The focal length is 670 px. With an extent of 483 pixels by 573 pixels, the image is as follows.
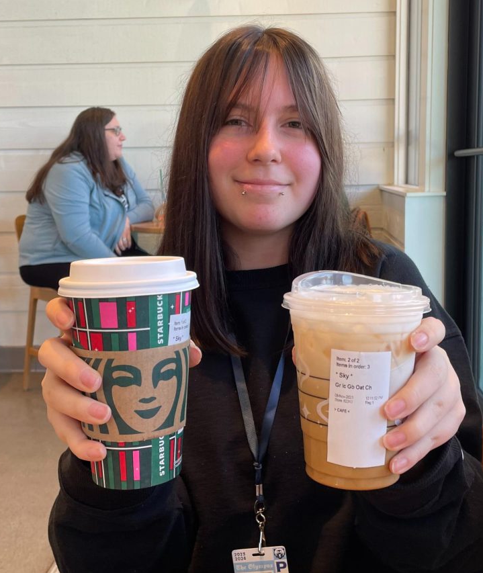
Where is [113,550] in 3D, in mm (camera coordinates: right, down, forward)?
(-159, 329, 824)

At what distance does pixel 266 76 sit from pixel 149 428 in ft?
2.00

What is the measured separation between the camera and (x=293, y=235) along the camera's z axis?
1.08m

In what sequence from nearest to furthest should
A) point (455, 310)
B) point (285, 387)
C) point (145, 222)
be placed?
1. point (285, 387)
2. point (455, 310)
3. point (145, 222)

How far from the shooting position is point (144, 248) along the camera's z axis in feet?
12.6

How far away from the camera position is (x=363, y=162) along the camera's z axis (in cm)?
395

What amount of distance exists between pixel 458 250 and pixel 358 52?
1466 mm

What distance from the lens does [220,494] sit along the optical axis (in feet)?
3.08

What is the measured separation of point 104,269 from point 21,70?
3820 mm

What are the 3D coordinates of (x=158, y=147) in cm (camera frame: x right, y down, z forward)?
(-49, -83, 407)

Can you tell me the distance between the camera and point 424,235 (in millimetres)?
3042

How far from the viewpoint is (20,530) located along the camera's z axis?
2.39 meters

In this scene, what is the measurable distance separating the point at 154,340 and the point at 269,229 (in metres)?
0.44

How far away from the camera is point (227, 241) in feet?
3.60

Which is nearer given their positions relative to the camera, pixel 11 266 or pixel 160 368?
pixel 160 368

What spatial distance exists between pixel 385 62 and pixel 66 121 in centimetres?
191

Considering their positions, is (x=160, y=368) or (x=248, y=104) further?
(x=248, y=104)

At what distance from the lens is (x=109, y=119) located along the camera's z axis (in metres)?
3.66

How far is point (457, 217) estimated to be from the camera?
3.00 meters

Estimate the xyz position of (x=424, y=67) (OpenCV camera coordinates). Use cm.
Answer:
(87, -104, 317)

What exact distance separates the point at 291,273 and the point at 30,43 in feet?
11.6

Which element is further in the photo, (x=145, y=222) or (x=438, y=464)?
(x=145, y=222)

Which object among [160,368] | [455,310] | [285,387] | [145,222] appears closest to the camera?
[160,368]
